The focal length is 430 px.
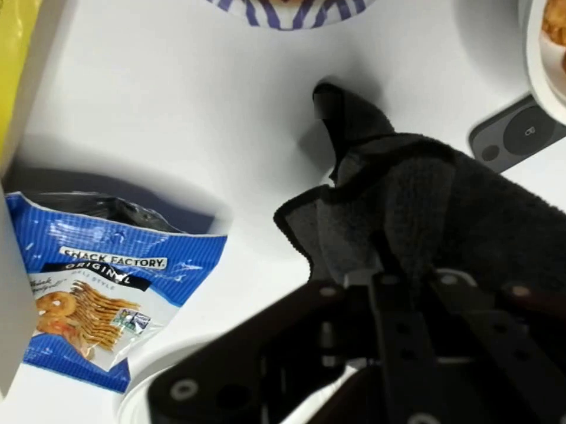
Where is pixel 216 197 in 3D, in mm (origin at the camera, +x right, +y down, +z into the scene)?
(-47, -10, 316)

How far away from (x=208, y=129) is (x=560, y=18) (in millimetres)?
218

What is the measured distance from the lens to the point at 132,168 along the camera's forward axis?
0.295 metres

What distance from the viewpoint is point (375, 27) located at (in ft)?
0.844

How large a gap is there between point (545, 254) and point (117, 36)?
23.8 centimetres

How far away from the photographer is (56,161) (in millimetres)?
287

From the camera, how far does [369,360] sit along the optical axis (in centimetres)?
12.0

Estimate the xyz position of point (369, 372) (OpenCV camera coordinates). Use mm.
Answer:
(18, 34, 90)

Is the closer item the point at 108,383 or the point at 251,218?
the point at 251,218

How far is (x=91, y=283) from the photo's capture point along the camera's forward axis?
298mm

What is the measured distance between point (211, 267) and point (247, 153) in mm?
88

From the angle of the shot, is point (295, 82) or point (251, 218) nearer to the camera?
point (295, 82)

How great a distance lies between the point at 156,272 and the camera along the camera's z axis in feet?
0.996

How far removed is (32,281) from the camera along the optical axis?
29.0 centimetres

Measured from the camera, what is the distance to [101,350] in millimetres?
348

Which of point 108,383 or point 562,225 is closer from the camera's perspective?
point 562,225

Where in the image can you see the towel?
(463,218)

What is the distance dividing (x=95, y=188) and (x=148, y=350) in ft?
0.586

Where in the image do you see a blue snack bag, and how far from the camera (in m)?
[109, 282], 0.301 m
